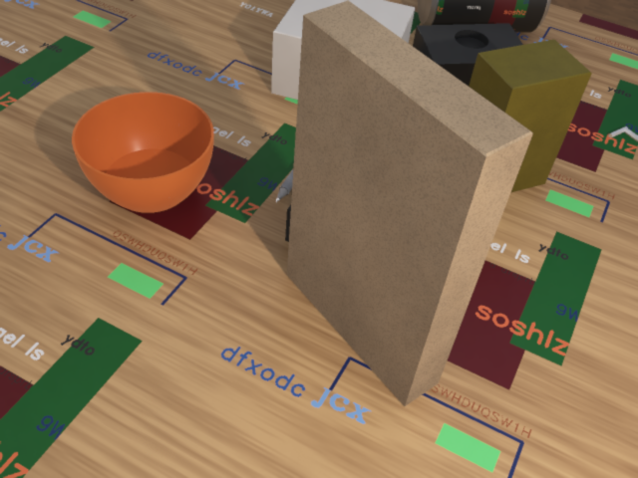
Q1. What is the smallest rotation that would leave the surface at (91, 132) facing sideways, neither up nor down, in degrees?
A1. 12

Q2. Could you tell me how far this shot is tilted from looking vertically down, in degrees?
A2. 43

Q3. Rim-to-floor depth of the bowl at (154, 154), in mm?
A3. 40

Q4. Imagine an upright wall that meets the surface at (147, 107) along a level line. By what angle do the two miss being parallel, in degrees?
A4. 9

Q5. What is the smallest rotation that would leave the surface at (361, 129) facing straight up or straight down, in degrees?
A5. 90

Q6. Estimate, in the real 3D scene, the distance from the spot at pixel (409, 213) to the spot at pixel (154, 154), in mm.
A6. 262

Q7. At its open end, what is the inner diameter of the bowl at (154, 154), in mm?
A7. 89

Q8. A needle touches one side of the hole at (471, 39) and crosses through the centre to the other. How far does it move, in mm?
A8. 29

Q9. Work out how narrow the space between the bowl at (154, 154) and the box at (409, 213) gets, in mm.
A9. 81

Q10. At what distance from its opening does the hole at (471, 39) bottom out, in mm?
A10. 7

